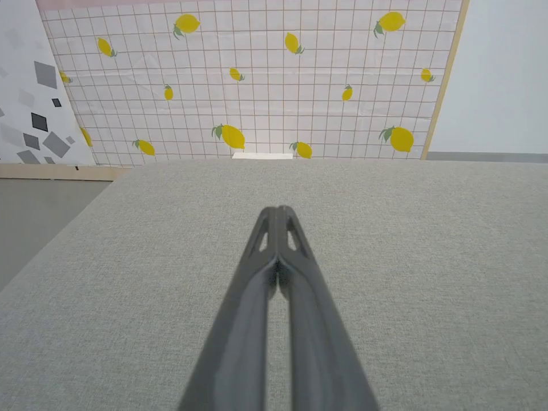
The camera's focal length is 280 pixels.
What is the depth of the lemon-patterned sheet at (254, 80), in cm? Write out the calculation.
Real size ≈ 121.6 cm
Edge pixels: (65, 85), (443, 76)
Size in pixels = √((443 − 65)² + (85 − 76)²) = 378 px
Distance = focal length × real size / size in pixels = 280 × 121.6 / 378 = 90.1 cm
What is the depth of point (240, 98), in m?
0.91
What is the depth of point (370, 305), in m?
0.24
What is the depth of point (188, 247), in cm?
30.5
